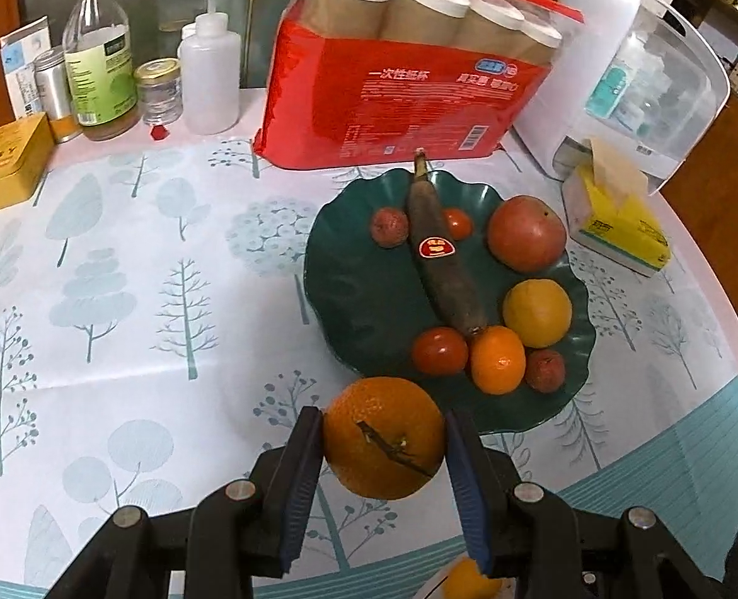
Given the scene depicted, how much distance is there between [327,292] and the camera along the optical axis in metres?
0.261

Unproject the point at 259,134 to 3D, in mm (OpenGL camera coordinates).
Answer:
(-108, 164, -349)

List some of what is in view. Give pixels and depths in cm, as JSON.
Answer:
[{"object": "yellow tissue pack", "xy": [617, 222], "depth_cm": 35.5}, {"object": "white dispenser", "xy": [639, 84], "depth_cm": 37.4}, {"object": "dark banana", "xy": [442, 266], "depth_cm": 26.7}, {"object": "dark green plate", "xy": [356, 279], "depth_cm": 28.6}, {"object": "apple", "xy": [526, 235], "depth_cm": 29.4}]

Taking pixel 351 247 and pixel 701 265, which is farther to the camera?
pixel 701 265

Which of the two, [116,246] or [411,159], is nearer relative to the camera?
[116,246]

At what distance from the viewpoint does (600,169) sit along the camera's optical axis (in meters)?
0.357

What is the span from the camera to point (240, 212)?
30.8 cm

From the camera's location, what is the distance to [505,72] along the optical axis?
304 millimetres

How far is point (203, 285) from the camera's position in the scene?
0.864 feet

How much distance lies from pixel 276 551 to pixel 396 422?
0.052m

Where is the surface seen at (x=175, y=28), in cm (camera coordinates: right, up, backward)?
(-22.9, 32.5, -33.2)

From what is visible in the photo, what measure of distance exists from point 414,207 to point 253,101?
0.869 ft

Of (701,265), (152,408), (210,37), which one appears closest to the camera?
(152,408)

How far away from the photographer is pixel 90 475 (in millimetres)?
173

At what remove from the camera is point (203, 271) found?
26.9 cm

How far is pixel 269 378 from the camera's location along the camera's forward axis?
0.238 m

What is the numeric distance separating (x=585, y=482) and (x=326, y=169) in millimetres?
357

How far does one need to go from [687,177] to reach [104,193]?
85.54 inches
